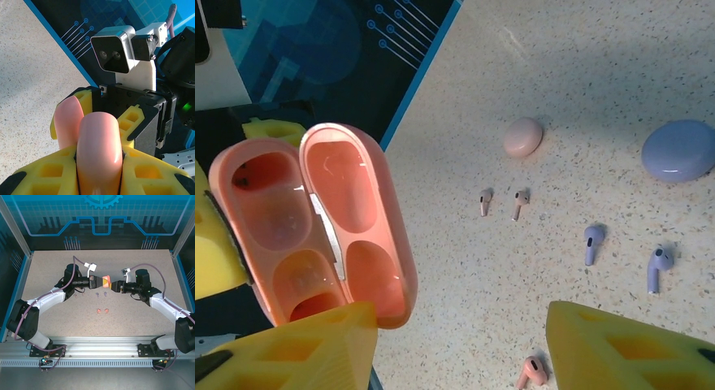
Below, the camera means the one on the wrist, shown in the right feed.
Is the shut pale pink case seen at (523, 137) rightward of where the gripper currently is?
yes
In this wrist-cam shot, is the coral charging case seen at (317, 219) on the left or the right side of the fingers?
left
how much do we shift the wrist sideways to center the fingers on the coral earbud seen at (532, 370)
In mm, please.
right 60 millimeters
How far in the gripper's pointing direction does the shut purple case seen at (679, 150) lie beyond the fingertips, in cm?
15.4 centimeters
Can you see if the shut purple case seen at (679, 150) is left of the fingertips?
no
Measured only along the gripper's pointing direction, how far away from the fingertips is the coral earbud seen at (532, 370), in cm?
10.0 centimeters
